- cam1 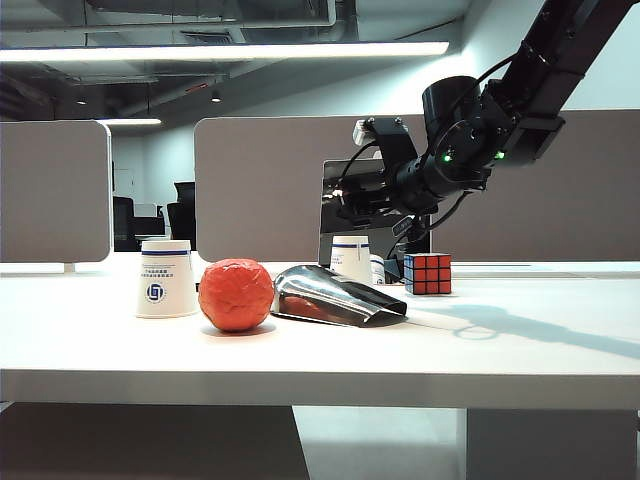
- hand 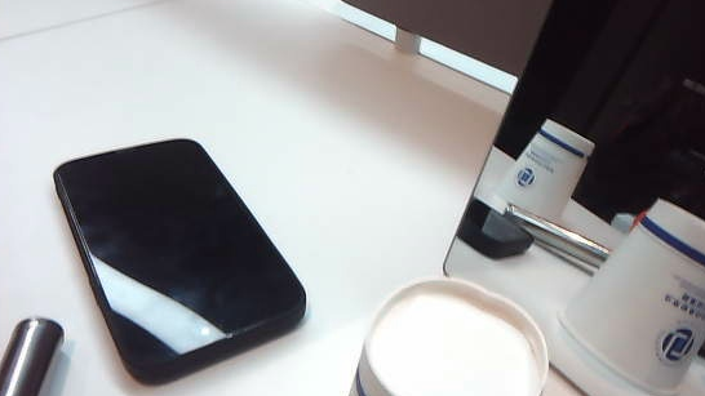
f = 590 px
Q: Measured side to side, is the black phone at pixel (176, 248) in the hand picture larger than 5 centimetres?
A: yes
